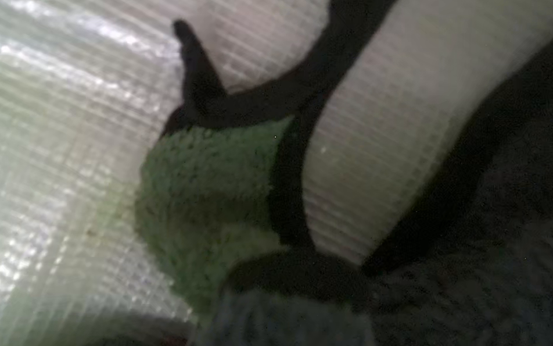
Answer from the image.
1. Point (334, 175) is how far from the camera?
About 10.2 centimetres from the camera.
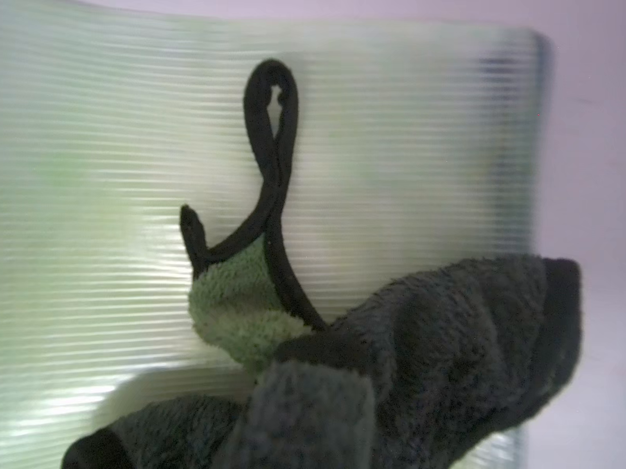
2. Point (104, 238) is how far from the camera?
About 9.2 centimetres from the camera.
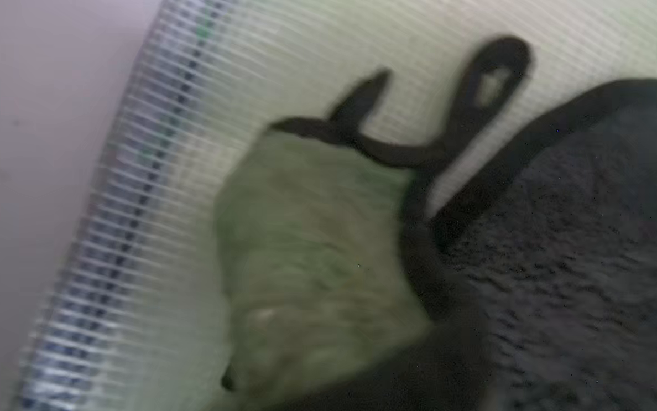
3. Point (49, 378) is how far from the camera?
About 9.0 centimetres from the camera.
